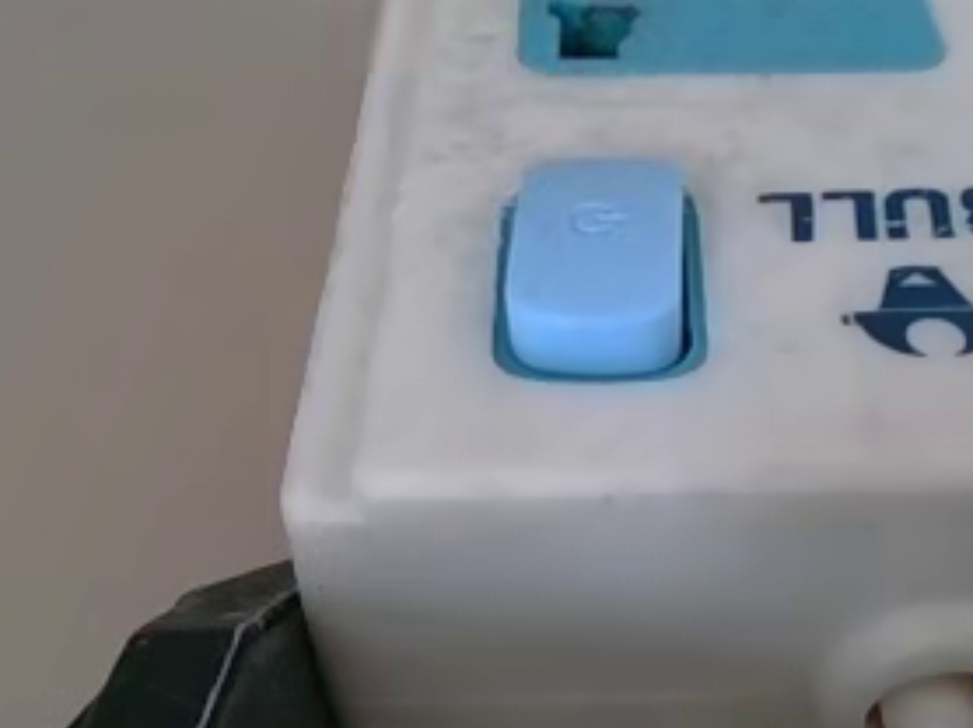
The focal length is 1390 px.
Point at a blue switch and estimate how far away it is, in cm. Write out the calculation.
Location: (600, 229)
Edge pixels: (505, 267), (687, 267)
Apparent size = 687 - 505 = 182 px
True size ~ 1.1 cm
Distance = focal length * true size / apparent size = 1390 * 1.1 / 182 = 8.4 cm
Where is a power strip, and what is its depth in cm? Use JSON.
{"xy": [764, 376], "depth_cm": 8.4}
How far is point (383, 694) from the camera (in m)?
0.087
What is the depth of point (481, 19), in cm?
11.3
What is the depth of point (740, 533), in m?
0.078
